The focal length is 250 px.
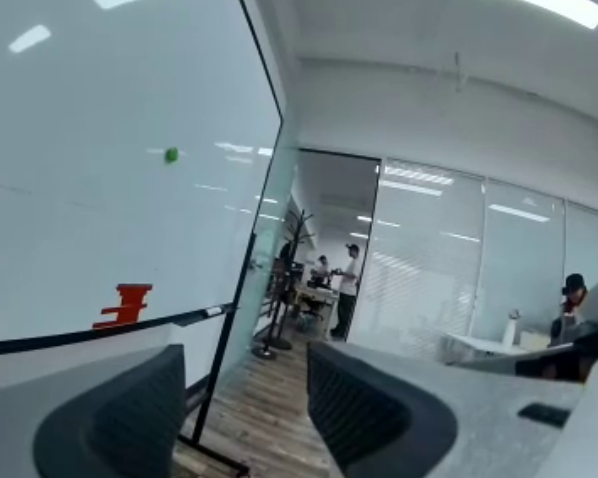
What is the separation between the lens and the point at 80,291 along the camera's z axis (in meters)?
0.302

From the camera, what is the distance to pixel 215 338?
1726 millimetres

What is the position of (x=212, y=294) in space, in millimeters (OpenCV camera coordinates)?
(-288, 192, 816)

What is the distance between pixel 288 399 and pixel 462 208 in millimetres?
2399

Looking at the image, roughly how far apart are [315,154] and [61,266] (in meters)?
2.894

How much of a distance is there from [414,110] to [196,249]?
114.19 inches

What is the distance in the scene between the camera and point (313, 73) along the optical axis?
110.57 inches

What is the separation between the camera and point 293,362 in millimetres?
2841

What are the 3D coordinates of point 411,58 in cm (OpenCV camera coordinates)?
(127.0, -187.6, 231.5)

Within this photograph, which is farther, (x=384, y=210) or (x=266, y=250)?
(x=384, y=210)

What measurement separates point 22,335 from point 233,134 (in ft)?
2.275

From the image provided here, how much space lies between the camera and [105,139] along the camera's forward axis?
29.1 centimetres

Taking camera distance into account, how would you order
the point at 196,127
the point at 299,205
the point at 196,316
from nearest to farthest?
the point at 196,127, the point at 196,316, the point at 299,205

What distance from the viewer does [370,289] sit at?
2436 millimetres

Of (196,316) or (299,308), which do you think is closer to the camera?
(196,316)

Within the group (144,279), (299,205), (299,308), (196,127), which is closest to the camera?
(144,279)

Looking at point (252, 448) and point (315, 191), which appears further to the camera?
point (315, 191)

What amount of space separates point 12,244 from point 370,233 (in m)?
2.550

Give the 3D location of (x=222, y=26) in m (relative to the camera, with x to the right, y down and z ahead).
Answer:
(-0.170, -0.531, 0.493)

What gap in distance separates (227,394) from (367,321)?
4.602 feet

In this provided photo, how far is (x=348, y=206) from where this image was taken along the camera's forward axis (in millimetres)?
3677

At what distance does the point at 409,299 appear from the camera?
2.381m

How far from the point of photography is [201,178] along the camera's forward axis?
1.933 ft
